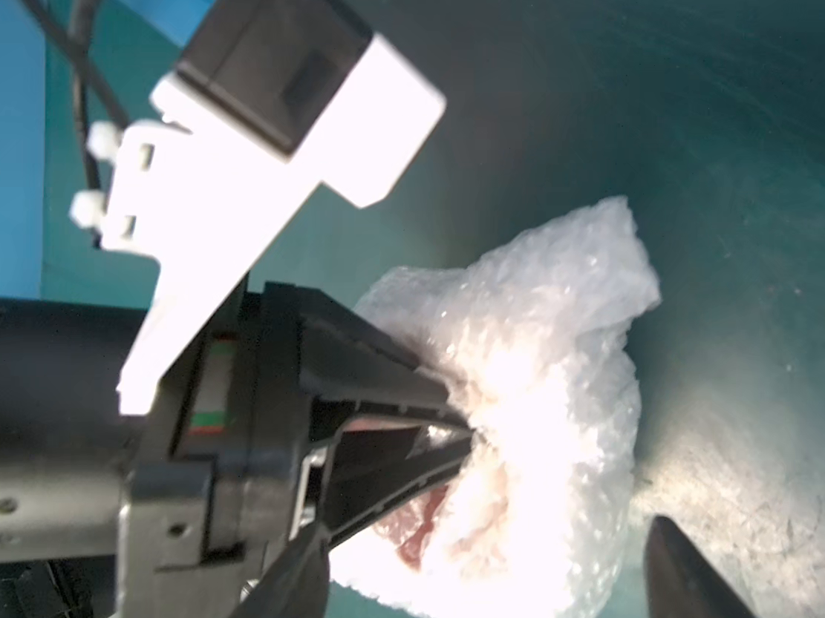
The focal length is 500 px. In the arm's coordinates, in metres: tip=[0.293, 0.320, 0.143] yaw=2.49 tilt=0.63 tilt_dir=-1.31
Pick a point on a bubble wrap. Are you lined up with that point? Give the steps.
Bubble wrap: pixel (497, 554)
Going straight down, the gripper lands at: (571, 461)
Offset right in the image ≈ -0.019 m
Offset up in the image ≈ -0.027 m
Image right, in the arm's axes = (cos(yaw), sin(yaw)) = (cos(2.49), sin(2.49)) = (-0.795, 0.606)
Image up, in the arm's axes = (-sin(yaw), cos(yaw)) = (-0.606, -0.795)
Move = offset right × image right + offset up × image up = -0.019 × (-0.795, 0.606) + (-0.027) × (-0.606, -0.795) = (0.031, 0.010) m
Goal = tip + move = (0.293, 0.320) + (0.031, 0.010) = (0.324, 0.330) m
Length of the move = √(0.031² + 0.010²) = 0.033 m
Lined up (within 0.02 m)? 0.033 ≥ 0.02, so no
